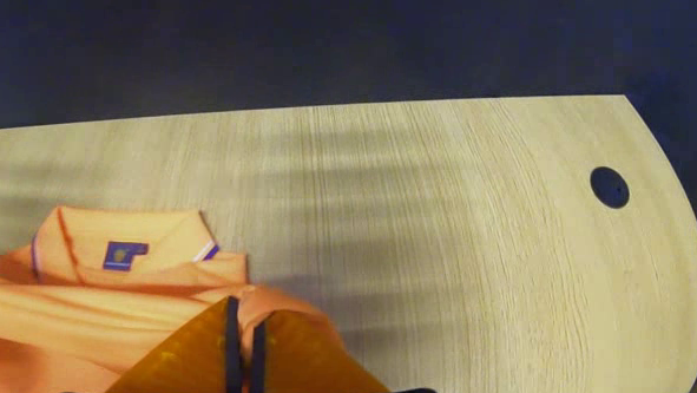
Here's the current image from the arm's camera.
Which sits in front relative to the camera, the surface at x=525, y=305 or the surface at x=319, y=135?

the surface at x=525, y=305

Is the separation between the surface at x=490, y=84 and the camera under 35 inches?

yes

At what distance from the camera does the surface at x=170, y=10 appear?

9.4 inches

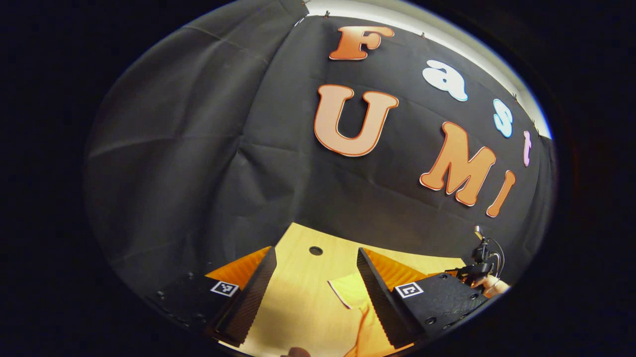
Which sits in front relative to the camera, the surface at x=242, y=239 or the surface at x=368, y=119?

the surface at x=368, y=119

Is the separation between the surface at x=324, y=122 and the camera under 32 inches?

yes

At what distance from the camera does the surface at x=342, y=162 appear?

24.6 inches

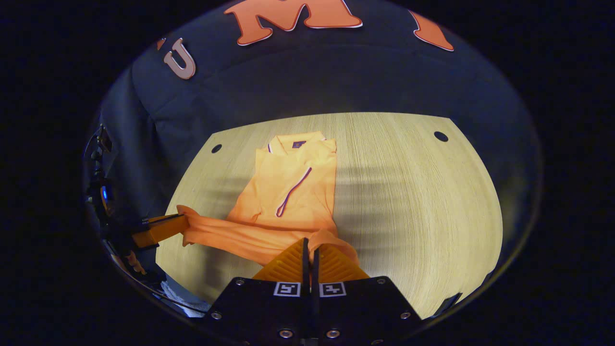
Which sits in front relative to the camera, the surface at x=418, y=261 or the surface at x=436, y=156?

the surface at x=418, y=261

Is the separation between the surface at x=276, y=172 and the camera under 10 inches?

no

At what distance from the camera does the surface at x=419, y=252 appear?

7.4 inches

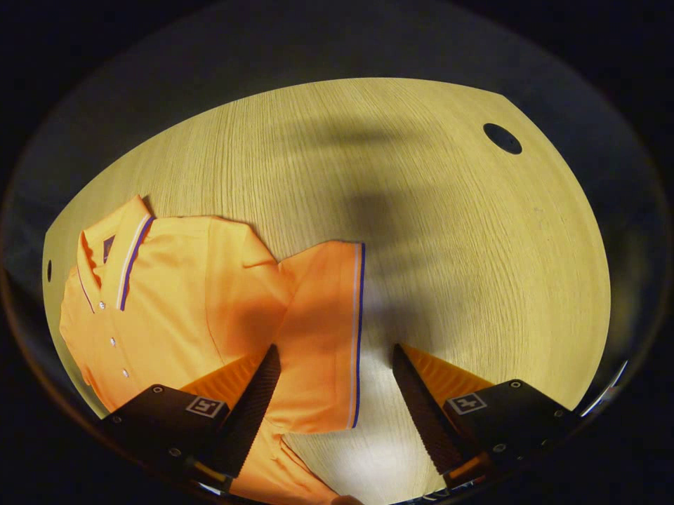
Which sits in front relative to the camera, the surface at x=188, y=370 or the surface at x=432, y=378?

the surface at x=432, y=378

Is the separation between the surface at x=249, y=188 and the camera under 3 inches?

no

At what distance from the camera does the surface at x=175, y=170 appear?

6.6 inches

